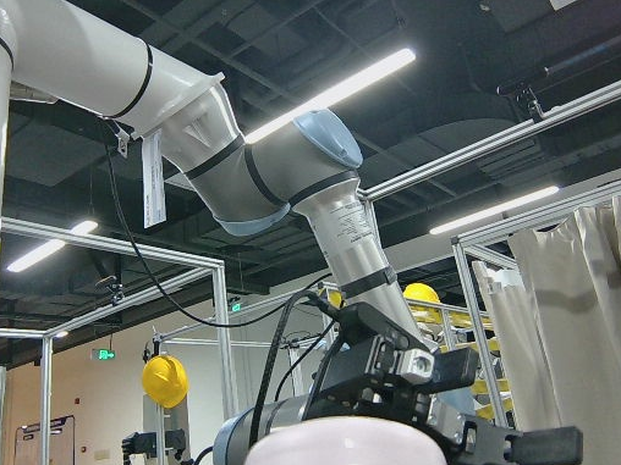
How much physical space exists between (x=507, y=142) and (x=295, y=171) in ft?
2.631

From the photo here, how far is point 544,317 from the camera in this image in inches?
74.06

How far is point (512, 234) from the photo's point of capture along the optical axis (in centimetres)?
201.3

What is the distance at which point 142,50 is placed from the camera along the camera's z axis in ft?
2.515

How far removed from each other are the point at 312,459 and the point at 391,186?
1.394 metres

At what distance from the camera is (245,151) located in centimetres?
86.1

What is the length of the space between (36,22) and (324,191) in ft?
1.371

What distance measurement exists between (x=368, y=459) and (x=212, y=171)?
680mm

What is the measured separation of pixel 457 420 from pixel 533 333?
1981 millimetres

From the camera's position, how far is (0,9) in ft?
2.004

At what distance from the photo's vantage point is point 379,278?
746 mm

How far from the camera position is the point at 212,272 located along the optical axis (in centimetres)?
201.9

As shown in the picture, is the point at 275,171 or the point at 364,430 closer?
the point at 364,430

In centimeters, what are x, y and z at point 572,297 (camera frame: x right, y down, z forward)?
(85.0, 21.0, 185.8)

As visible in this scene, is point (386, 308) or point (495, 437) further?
point (386, 308)

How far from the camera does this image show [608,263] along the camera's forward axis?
1.753 meters

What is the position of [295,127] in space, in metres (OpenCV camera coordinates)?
(-0.023, -0.155, 0.829)

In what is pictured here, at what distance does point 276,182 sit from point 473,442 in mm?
497

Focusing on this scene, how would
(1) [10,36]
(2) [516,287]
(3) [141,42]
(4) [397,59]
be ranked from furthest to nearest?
(4) [397,59] → (2) [516,287] → (3) [141,42] → (1) [10,36]

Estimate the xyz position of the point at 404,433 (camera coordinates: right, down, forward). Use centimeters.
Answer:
(4.0, 8.7, 24.8)

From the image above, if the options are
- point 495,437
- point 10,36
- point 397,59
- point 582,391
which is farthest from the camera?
point 397,59

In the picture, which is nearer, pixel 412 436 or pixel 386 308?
pixel 412 436

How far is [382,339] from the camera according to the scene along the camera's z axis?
0.423 meters
